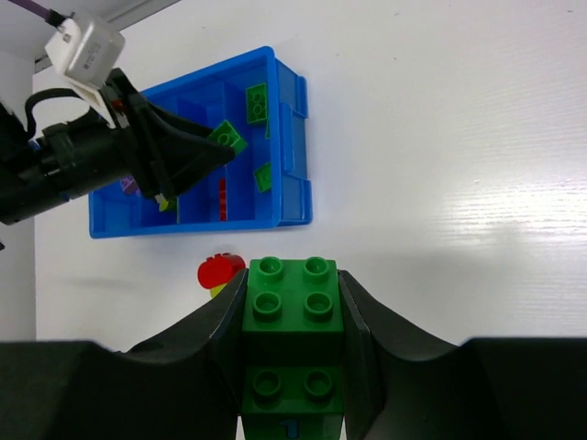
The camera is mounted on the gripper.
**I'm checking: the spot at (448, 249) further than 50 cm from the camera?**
no

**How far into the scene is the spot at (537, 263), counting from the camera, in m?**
0.333 m from the camera.

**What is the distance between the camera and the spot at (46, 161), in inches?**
It's roughly 11.0 in from the lens.

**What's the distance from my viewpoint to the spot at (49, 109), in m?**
0.769 m or so.

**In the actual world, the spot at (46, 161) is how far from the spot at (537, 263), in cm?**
Just about 43.2 cm.

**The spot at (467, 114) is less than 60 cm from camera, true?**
yes

